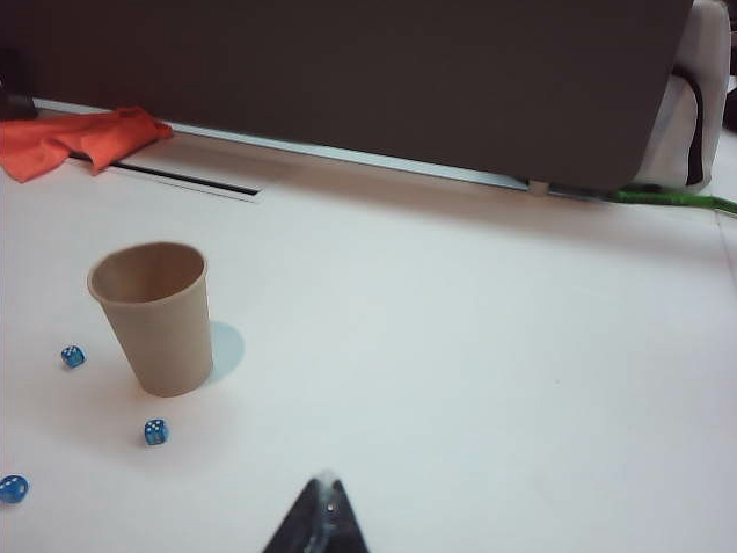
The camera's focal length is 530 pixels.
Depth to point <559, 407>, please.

Approximately 0.374 m.

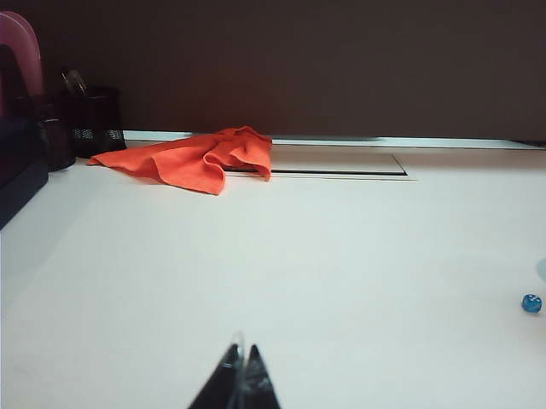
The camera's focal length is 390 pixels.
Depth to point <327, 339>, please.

Approximately 0.308 m.

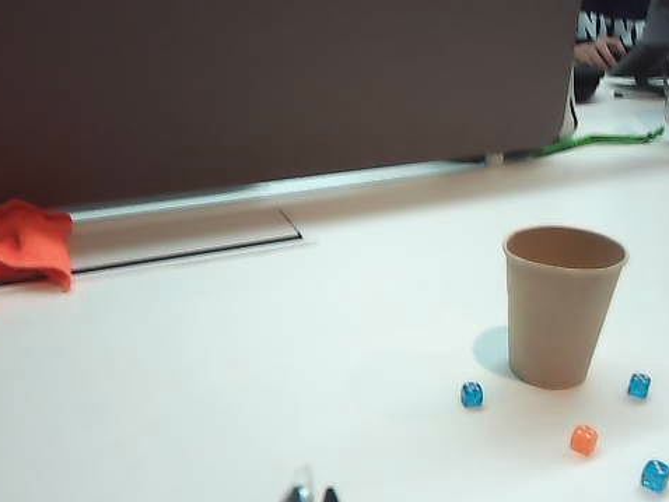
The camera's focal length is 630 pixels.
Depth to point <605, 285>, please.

Approximately 0.374 m.

